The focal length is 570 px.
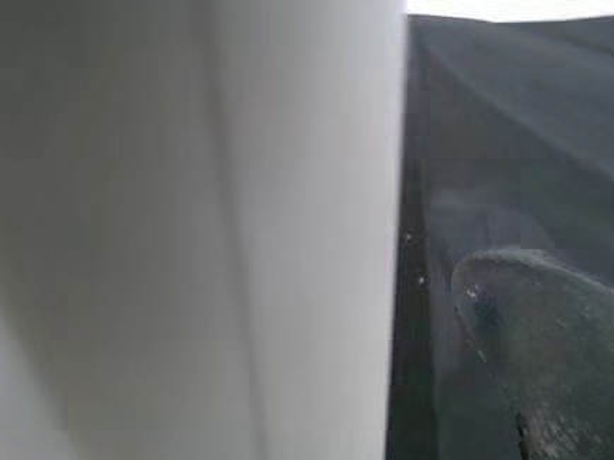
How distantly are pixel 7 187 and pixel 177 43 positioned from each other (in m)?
0.013

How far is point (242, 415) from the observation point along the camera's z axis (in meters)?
0.050

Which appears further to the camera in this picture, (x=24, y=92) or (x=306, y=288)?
(x=306, y=288)

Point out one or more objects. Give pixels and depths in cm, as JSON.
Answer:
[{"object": "leg", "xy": [120, 211], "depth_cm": 3.5}]

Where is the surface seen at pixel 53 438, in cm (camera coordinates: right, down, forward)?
(-2.0, 1.6, 4.3)

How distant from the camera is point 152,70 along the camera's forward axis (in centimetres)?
3.4

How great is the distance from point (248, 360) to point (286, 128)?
23 millimetres

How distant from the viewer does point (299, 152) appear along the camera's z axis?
0.090 meters

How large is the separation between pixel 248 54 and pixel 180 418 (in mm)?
37

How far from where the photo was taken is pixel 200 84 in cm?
3.7

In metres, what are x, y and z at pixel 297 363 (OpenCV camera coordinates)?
(-0.001, 0.016, 0.070)

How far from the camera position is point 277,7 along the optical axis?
7.2cm

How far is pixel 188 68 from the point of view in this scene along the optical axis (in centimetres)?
3.6

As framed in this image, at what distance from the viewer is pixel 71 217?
0.034 metres

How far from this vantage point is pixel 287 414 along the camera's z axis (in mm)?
75

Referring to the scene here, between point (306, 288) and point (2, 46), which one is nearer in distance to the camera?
point (2, 46)
